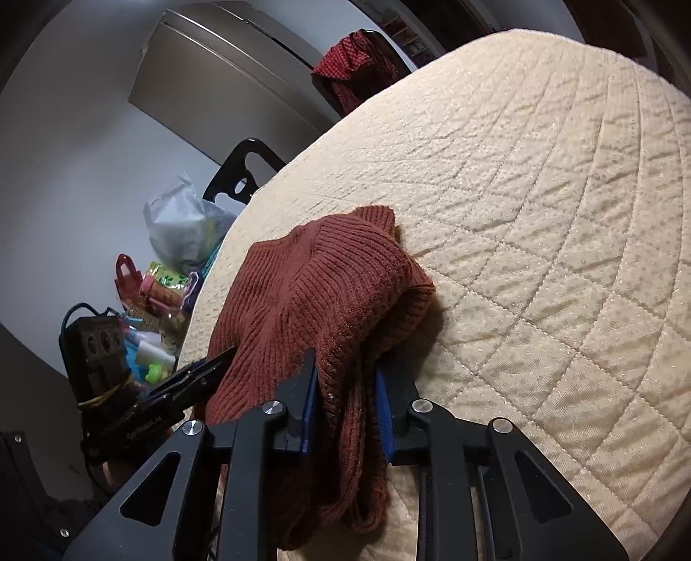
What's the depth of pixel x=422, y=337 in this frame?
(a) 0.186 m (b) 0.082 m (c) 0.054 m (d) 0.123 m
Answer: (d)
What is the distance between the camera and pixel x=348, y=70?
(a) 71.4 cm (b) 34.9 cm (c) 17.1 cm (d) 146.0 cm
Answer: (a)
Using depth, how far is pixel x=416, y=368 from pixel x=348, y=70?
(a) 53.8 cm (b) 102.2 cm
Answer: (b)
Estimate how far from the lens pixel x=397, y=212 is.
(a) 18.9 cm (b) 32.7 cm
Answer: (a)
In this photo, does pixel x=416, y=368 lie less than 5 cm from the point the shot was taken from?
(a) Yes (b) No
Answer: (b)
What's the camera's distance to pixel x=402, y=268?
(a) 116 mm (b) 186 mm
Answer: (a)
